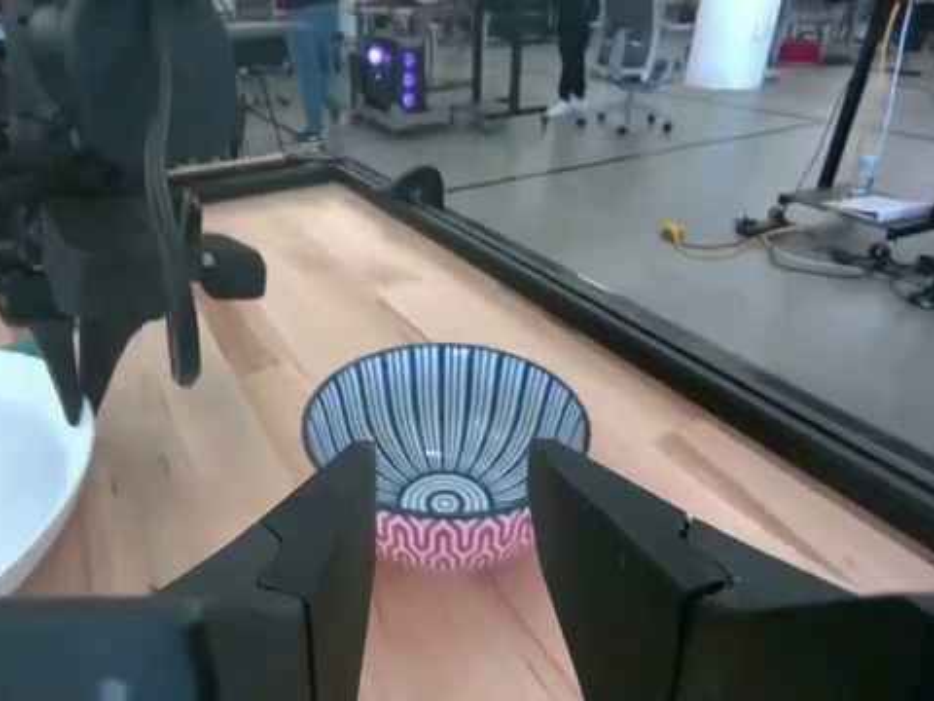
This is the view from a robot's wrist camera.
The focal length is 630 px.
Would the gripper still be short of the blue-patterned bowl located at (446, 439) after advancing 3 in in the direction it points? Reply YES or NO.
YES.
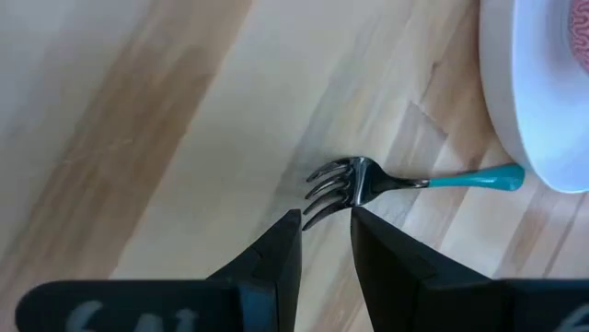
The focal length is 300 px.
Would the gripper still be short of the fork located at (404, 180) after advancing 5 in in the direction it points? Reply YES or NO.
NO.
